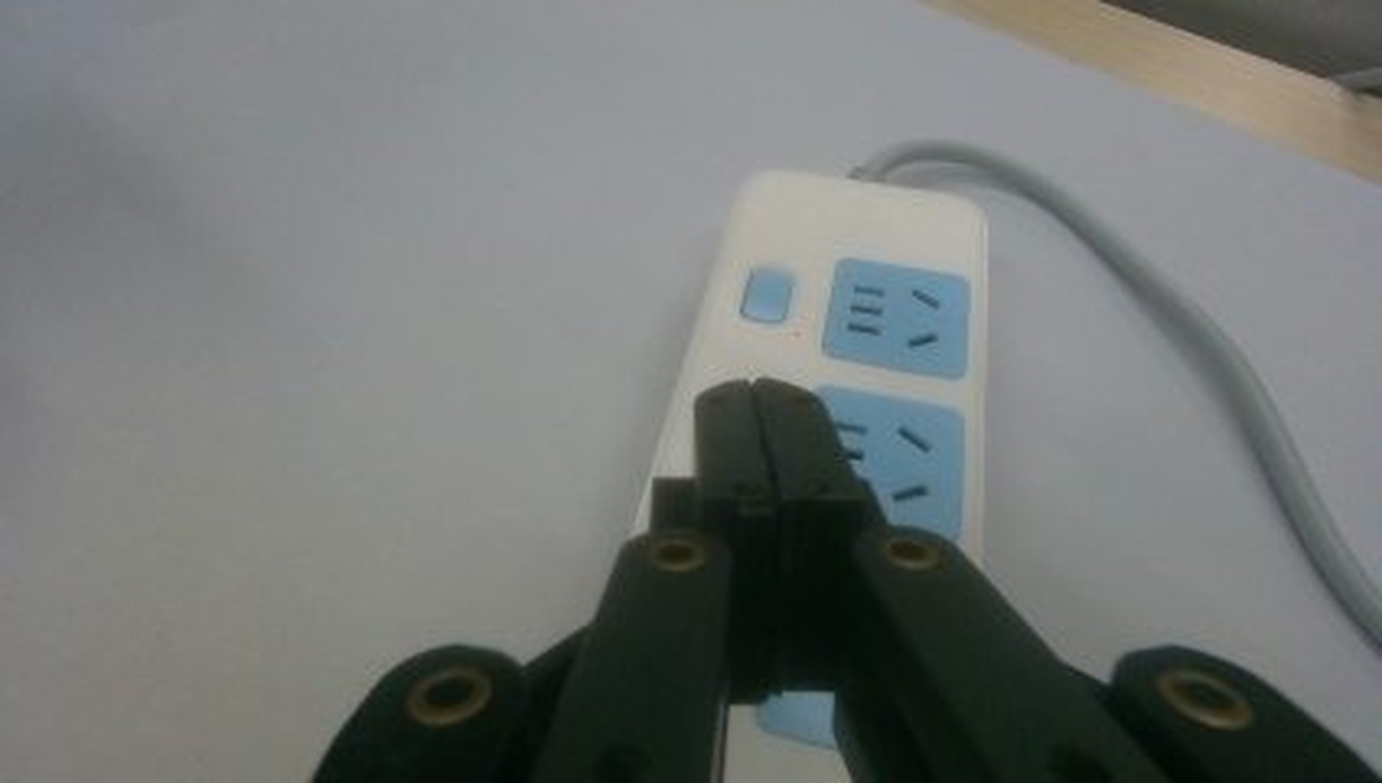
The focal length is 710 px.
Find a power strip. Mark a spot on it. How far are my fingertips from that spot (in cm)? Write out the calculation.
Where the fingertips would meet: at (745, 432), depth: about 11.2 cm
Power strip: at (845, 298), depth: about 18.1 cm
Ahead = object depth - fingertip depth = 18.1 - 11.2 = 6.9 cm
Right of the fingertips: about 3.1 cm
Down from the fingertips: about -3.0 cm
Distance = sqrt(ahead^2 + right^2 + down^2) = sqrt(6.9^2 + 3.1^2 + (-3.0)^2) = 8.1 cm
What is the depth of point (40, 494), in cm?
18.8
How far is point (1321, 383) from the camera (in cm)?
19.9
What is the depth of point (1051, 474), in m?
0.18
